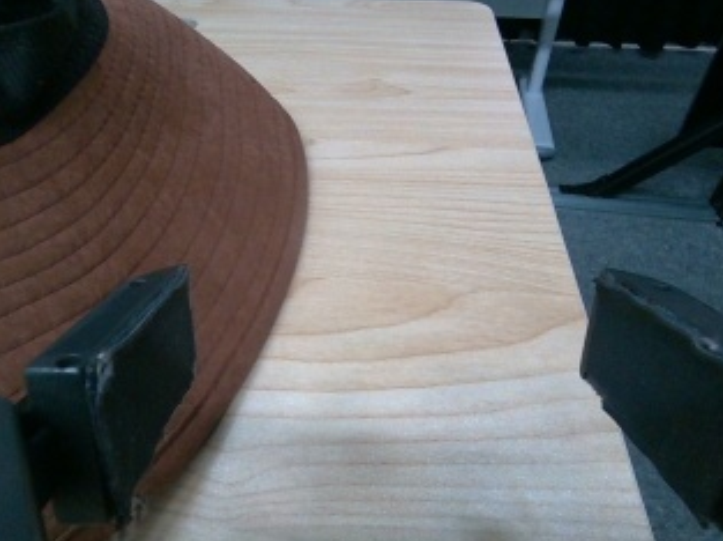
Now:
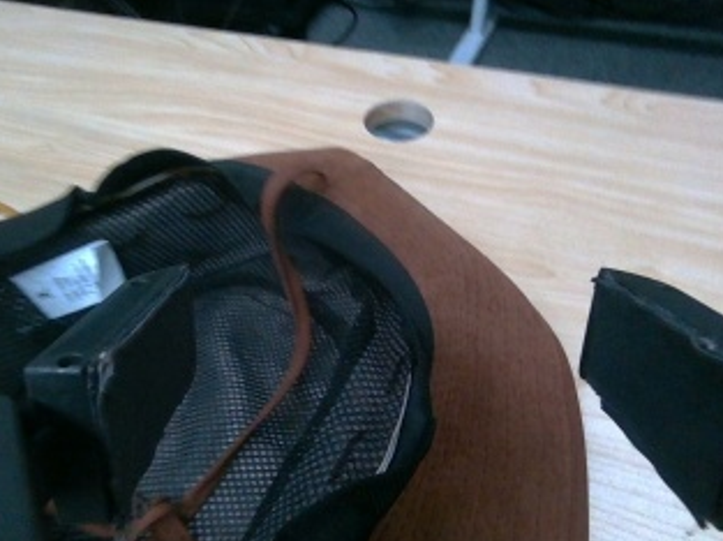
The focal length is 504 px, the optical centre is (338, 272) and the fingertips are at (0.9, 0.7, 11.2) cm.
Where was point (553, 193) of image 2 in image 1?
[298, 51]
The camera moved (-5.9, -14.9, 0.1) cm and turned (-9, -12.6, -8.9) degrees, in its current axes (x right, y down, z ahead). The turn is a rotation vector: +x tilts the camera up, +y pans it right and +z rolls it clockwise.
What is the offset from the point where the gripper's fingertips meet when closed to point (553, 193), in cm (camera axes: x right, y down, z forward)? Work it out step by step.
In image 1: (298, 51)
Lens distortion: small
Without the rotation = (298, 51) rotated by (9, 12.6, 8.9) degrees = (456, -51)
Shift in y = -51 - 193 = -244 px
Pixels from centre = -51 - 272 = -323 px
Depth = (focal length * move down - pixels from centre * move ahead) / shift = (504 * (-14.9) - (-323) * 0.1) / (-244) = (-7509.6 - (-32.3)) / (-244) = -7477.3 / (-244) = 30.6 cm
Right of the camera = (x - centre x) * depth / focal length = (553 - 338) * 30.6 / 504 = 13.1 cm
Down from the camera = (y - centre y) * depth / focal length = (193 - 272) * 30.6 / 504 = -4.8 cm
From the fingertips = (right, down, depth) - fingertips = (13.1, -4.8, 30.6) - (0.9, 0.7, 11.2) = (12.2, -5.5, 19.4) cm
Between the fingers? no
